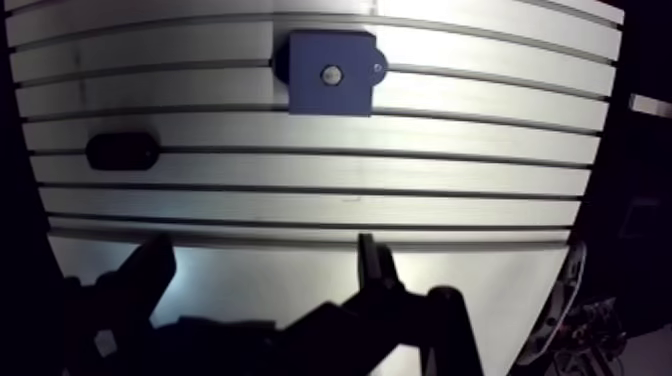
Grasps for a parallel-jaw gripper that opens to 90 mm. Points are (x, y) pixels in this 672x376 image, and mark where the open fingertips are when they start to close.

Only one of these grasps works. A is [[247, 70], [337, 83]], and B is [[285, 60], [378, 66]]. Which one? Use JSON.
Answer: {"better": "B", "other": "finger_hits_object"}

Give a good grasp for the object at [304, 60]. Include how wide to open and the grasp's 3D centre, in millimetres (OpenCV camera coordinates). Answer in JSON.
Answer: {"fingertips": [[284, 68], [379, 71]], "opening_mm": 90, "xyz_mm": [0, -122, 348]}

